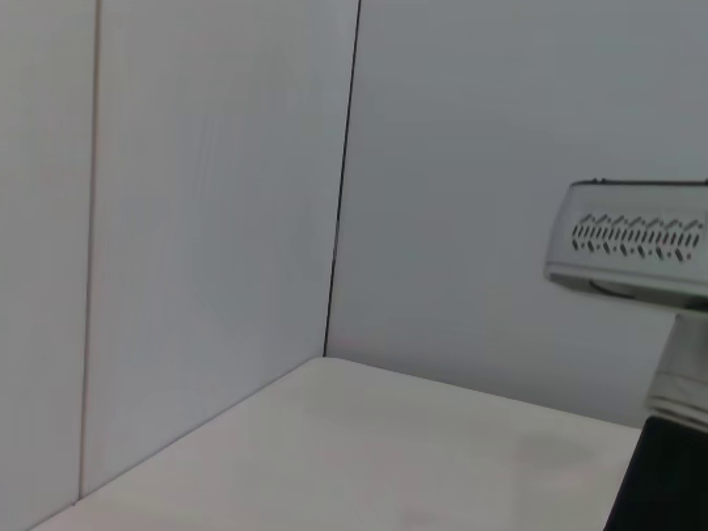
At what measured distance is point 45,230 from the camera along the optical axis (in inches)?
17.73

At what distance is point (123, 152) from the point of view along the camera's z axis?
1.634 feet

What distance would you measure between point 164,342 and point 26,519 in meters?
0.149

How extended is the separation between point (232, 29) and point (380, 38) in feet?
0.696

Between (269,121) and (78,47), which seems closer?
(78,47)

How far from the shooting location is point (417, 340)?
800 mm

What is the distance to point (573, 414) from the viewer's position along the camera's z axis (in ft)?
2.473

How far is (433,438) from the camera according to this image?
0.671m

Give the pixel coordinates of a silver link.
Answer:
(652, 253)

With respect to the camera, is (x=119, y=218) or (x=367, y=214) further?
(x=367, y=214)

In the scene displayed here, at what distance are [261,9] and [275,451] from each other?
33.7 cm

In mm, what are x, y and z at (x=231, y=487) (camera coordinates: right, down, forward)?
(-85, 154, 553)

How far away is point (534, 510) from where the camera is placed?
1.879ft

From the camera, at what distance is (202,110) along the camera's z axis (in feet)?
1.848

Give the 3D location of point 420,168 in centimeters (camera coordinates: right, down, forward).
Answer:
(6.3, -9.3, 76.7)

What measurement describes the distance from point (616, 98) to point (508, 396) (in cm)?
29.8

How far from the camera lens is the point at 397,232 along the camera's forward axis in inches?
30.83
